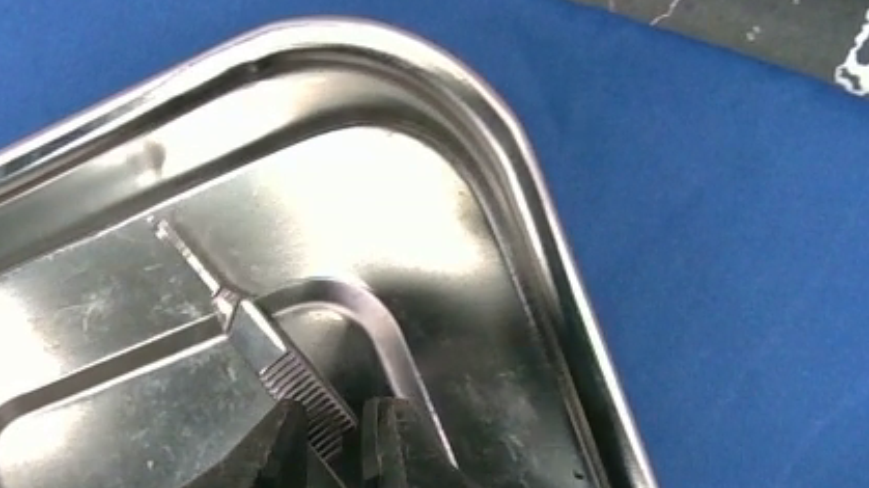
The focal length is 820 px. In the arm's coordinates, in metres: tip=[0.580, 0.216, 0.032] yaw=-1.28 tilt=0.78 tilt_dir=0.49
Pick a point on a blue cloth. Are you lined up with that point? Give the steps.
Blue cloth: pixel (811, 262)
Going straight down, the gripper lands at: (335, 410)
Offset right in the image: about 0.082 m
Offset up in the image: about 0.029 m
Image right, in the arm's axes = (cos(yaw), sin(yaw)) = (cos(-1.28), sin(-1.28)) = (0.287, -0.958)
Image up, in the arm's axes = (-sin(yaw), cos(yaw)) = (0.958, 0.287)
Move = offset right * image right + offset up * image up = 0.082 * (0.287, -0.958) + 0.029 * (0.958, 0.287) = (0.051, -0.070) m
Goal = tip + move = (0.580, 0.216) + (0.051, -0.070) = (0.631, 0.146) m
Distance to move = sqrt(0.051^2 + (-0.070)^2) = 0.087 m
Lined up (within 0.02 m)? 0.087 >= 0.02, so no
